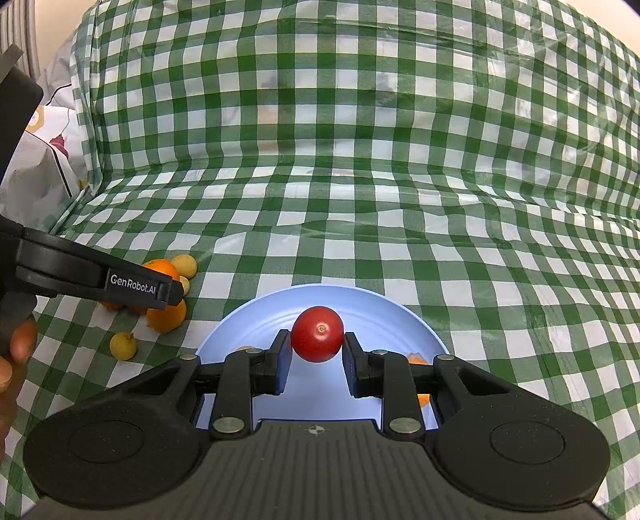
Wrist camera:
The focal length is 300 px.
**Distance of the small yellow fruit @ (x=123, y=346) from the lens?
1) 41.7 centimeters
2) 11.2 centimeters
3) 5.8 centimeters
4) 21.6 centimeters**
4

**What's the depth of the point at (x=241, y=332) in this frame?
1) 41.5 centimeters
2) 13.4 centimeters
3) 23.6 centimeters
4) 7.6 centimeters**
3

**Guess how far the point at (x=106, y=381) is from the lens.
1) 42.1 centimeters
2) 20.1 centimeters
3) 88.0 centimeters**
2

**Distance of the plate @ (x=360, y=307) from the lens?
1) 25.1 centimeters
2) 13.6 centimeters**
1

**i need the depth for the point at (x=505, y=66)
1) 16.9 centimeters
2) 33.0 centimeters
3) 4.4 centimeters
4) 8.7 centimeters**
2

